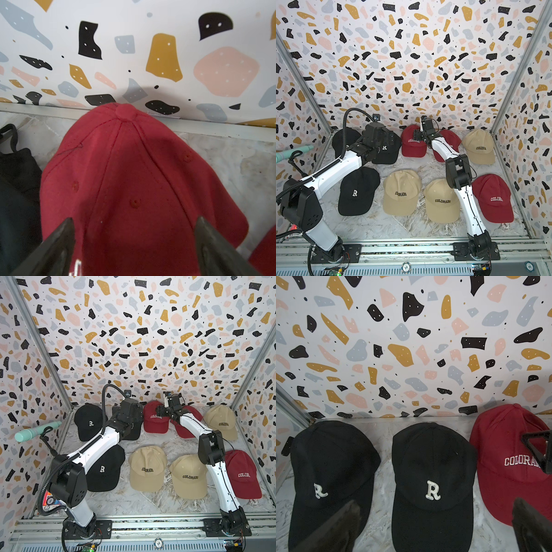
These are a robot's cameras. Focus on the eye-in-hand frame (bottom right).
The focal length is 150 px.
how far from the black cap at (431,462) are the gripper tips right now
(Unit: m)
0.190 meters
